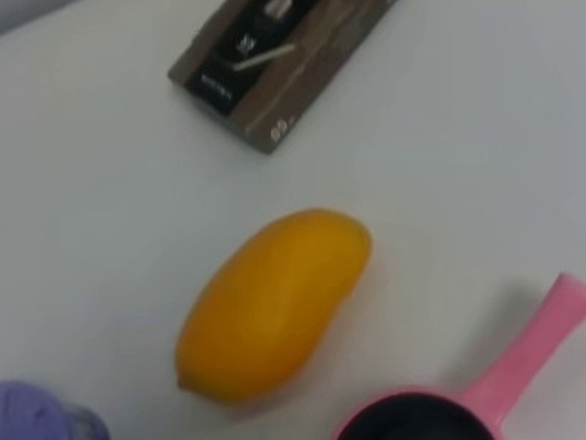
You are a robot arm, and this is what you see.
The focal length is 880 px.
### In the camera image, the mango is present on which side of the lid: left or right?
right

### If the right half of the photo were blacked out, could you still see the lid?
yes

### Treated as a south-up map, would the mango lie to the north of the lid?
no

